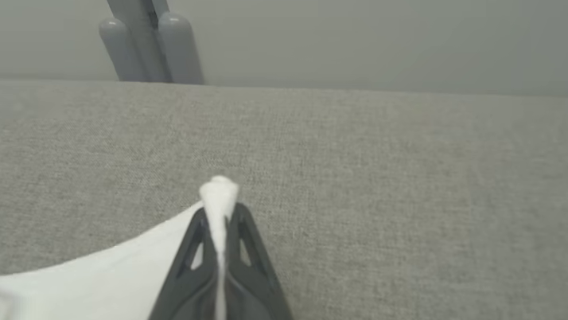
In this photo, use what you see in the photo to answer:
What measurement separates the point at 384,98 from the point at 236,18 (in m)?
0.32

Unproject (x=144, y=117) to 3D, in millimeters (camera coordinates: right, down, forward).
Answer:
(-68, -21, 184)

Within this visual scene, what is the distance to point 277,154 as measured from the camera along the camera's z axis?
162 millimetres

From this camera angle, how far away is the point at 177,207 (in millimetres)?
144

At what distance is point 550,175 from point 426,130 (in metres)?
0.04

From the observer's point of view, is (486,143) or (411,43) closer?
(486,143)

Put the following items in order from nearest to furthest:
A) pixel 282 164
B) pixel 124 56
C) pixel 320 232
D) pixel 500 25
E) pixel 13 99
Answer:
pixel 320 232 < pixel 282 164 < pixel 13 99 < pixel 500 25 < pixel 124 56

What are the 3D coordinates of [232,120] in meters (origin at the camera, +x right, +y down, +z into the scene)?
(-0.024, -0.018, 0.179)

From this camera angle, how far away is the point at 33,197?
0.489ft

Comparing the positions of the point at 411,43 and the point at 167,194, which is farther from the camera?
the point at 411,43

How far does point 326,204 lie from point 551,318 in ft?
0.23

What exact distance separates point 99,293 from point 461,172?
0.13 meters

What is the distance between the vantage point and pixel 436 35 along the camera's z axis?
43.1 centimetres

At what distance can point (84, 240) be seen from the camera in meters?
0.13

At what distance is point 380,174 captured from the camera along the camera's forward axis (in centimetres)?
15.3

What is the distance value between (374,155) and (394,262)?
1.83 inches

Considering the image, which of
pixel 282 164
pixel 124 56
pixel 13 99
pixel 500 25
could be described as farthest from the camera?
pixel 124 56

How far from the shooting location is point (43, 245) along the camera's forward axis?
132 millimetres

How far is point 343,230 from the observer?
136mm

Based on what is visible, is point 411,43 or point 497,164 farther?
point 411,43

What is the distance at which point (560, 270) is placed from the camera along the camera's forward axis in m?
0.13

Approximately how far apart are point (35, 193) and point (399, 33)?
1.282 feet

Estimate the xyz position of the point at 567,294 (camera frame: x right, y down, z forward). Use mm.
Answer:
(80, 38, 122)
